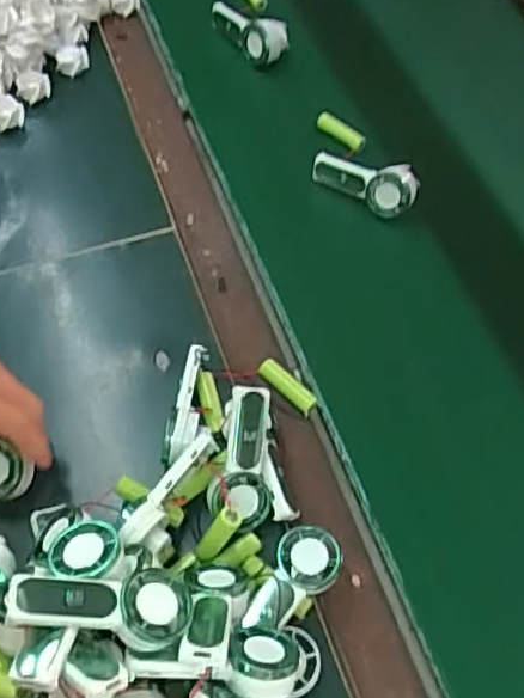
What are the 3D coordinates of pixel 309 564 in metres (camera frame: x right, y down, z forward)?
(0.030, 0.137, 0.451)

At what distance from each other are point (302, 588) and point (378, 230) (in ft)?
1.138

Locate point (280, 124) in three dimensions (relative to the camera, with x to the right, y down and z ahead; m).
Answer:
(0.022, -0.265, 0.866)

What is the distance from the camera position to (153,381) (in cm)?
55.3

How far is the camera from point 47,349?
0.571 metres

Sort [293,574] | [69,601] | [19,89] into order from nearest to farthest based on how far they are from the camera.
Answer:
[69,601] → [293,574] → [19,89]

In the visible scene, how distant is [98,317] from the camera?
58.7cm

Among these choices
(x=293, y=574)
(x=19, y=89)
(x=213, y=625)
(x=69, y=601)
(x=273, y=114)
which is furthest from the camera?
(x=273, y=114)

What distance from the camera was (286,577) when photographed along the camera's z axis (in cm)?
44.1

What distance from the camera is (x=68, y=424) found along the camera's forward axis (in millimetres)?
538

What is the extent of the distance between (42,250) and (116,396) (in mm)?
159

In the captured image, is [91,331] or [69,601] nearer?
[69,601]

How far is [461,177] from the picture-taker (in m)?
0.610

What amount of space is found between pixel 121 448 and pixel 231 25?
0.502 meters

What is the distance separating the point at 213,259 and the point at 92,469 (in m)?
0.205

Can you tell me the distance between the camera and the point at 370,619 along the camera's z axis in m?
0.456

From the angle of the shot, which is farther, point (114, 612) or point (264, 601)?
point (264, 601)

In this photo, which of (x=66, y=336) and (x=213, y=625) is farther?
(x=66, y=336)

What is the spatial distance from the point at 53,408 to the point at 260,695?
272 mm

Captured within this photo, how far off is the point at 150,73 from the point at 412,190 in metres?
0.304

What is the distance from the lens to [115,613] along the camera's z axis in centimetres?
35.9

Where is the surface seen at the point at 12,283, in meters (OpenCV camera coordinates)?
(-0.206, -0.053, 0.595)

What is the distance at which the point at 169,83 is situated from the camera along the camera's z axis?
0.754 meters
